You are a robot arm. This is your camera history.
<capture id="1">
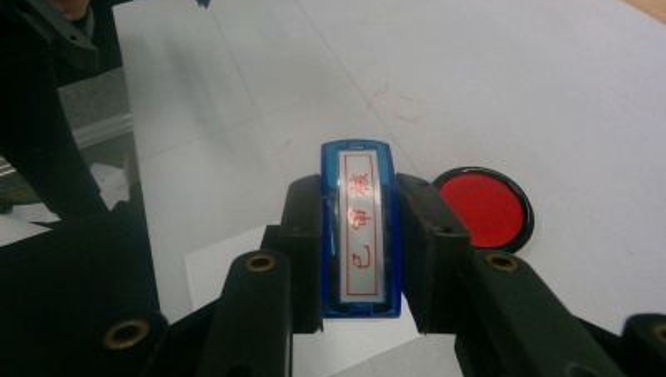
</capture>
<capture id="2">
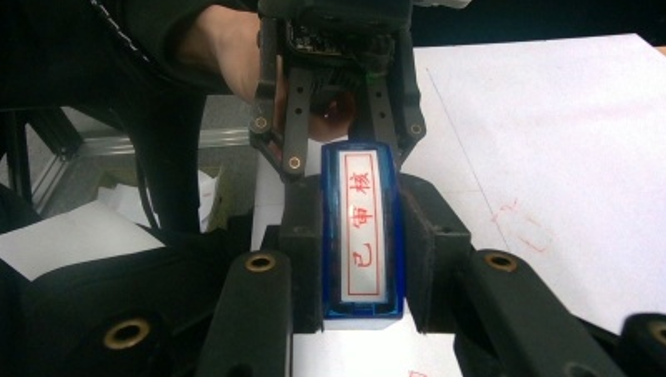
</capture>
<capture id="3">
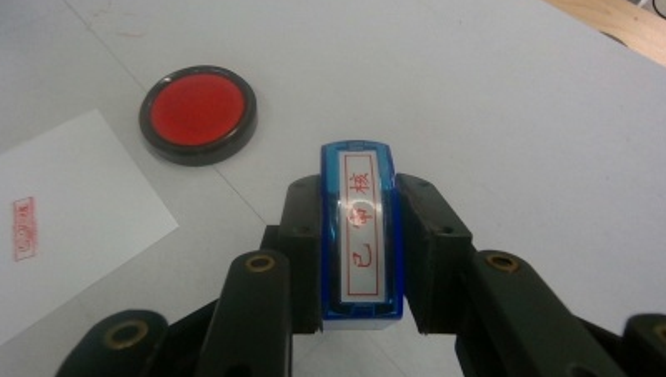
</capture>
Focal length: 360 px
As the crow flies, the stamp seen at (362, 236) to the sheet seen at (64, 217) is 18.3 cm.
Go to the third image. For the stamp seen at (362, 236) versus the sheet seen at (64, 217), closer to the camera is the stamp.
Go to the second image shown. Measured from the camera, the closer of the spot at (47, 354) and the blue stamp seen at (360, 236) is the blue stamp seen at (360, 236).
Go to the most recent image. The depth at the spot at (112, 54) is 24.8 cm.
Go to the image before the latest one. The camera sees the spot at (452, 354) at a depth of 23.2 cm.
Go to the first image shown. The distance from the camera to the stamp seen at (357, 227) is 8.8 cm.
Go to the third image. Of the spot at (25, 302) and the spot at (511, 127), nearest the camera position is the spot at (25, 302).
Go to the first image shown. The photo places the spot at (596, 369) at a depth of 4.8 cm.
